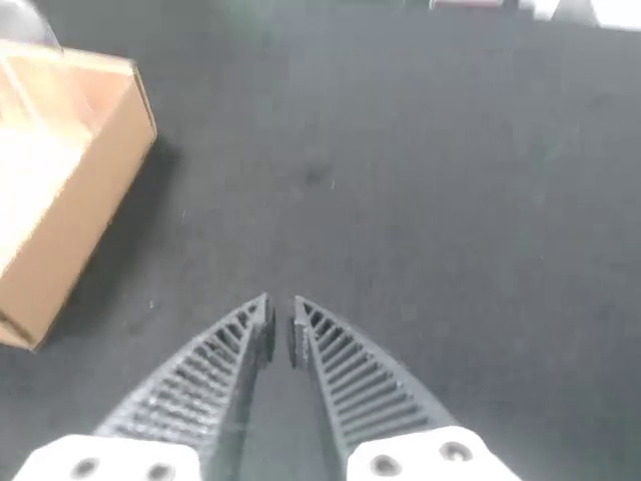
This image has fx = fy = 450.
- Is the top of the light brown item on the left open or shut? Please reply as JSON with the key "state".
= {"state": "open"}
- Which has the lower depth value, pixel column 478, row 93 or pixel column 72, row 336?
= pixel column 72, row 336
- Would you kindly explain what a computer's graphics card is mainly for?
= A graphics card mainly produces the images that are shown on a computer's display.
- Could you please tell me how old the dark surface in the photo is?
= I can't tell the age of the dark surface from a photo.
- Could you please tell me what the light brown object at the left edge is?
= A cardboard box
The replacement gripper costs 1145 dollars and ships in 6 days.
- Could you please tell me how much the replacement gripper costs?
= 1145 dollars
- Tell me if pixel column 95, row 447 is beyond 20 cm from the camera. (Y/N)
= N
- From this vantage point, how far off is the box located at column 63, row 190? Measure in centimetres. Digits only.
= 22.2
